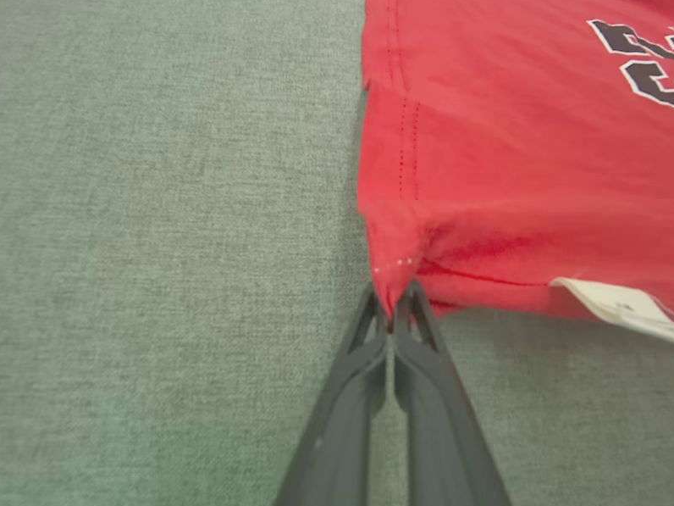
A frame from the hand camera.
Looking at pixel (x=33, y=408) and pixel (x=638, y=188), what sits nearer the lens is pixel (x=33, y=408).
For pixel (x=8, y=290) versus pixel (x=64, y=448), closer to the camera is pixel (x=64, y=448).
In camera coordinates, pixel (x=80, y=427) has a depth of 110 millimeters.
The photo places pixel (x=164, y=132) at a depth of 163 millimeters.
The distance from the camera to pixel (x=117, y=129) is 163 millimeters.
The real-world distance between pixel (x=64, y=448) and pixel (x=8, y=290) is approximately 52 millimeters.
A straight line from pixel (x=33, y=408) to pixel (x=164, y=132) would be 101 millimeters long.
